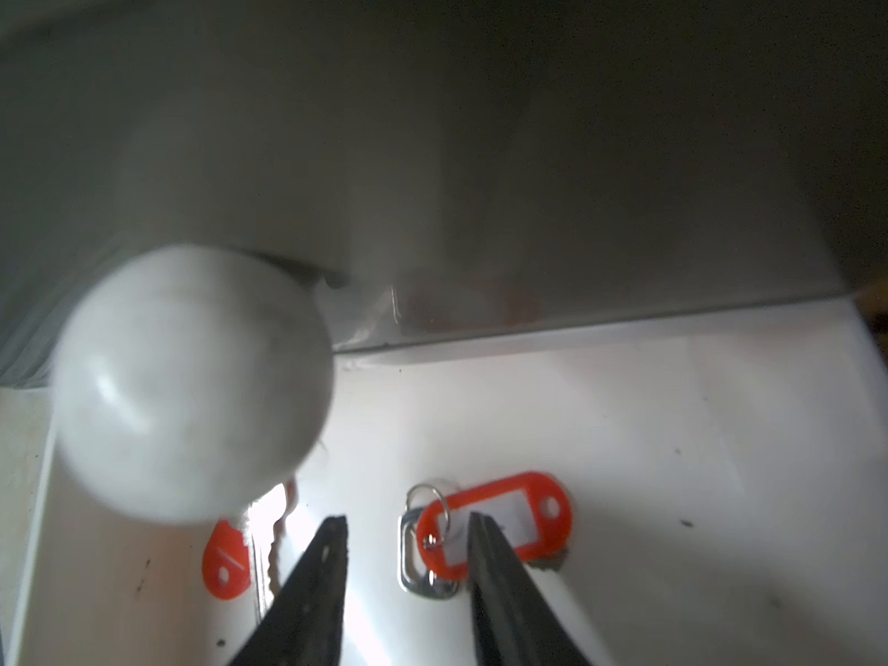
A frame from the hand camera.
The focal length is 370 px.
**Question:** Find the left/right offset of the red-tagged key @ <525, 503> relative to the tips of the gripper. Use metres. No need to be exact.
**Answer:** 0.04 metres right

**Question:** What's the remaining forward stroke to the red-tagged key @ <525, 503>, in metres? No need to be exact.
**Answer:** 0.02 metres

